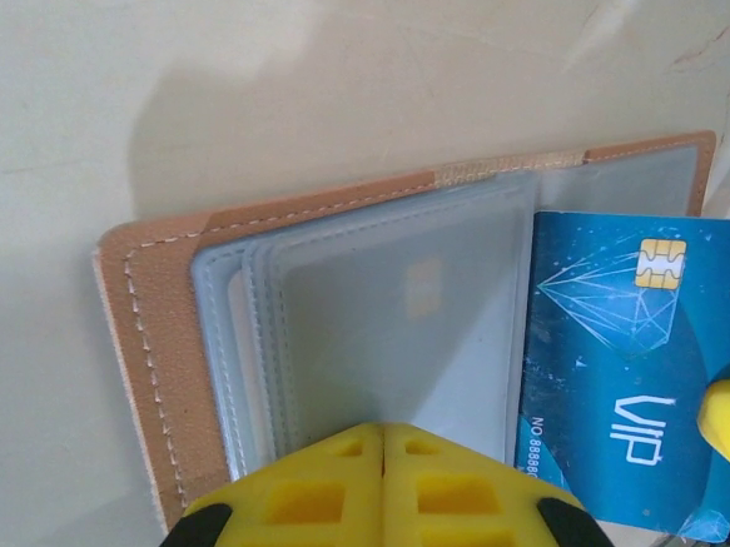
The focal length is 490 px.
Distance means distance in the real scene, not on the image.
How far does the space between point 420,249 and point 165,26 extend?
0.052 m

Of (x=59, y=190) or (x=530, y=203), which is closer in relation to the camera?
(x=59, y=190)

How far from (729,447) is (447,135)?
0.292 feet

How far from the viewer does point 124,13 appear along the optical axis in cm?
6.2

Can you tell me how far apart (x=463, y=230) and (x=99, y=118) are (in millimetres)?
62

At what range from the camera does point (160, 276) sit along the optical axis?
0.070 m

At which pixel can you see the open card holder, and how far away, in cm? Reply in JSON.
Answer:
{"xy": [164, 343], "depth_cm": 7.3}

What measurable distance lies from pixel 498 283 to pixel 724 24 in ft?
0.359

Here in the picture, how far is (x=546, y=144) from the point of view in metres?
0.111

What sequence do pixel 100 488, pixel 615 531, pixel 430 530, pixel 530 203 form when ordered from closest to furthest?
pixel 430 530
pixel 100 488
pixel 530 203
pixel 615 531

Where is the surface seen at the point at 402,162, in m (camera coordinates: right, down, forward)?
(0.007, -0.021, 0.091)

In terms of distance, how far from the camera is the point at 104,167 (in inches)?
2.59

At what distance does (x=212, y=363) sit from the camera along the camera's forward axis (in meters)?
0.076

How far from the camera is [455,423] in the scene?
0.108m

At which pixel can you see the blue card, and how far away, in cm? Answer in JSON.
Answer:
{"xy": [614, 343], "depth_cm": 10.8}

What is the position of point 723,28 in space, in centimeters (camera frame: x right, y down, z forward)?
(10.2, -7.0, 13.6)

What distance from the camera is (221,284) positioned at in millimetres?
72

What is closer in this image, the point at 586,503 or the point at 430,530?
the point at 430,530

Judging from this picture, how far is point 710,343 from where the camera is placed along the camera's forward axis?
0.333 ft
